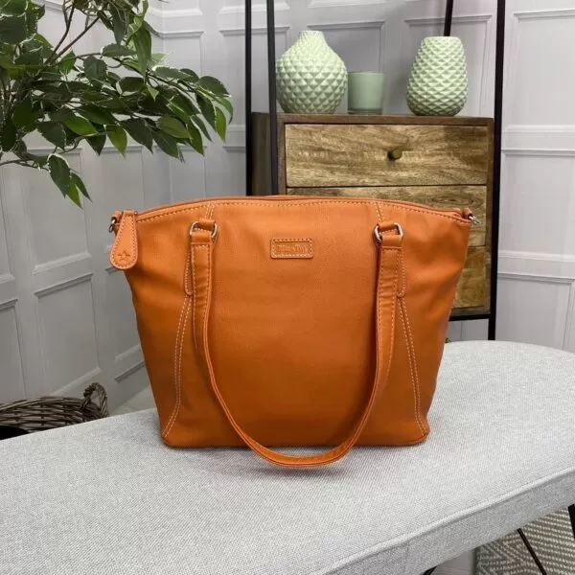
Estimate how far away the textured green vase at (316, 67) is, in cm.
129.2
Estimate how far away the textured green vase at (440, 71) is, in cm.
136.9
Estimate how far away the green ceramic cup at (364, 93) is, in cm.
139.8
